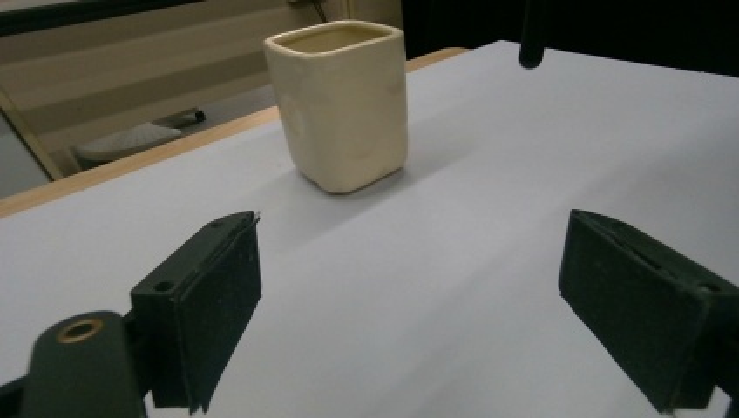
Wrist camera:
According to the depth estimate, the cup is 23.0 cm from the camera.
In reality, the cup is 9.3 cm wide.
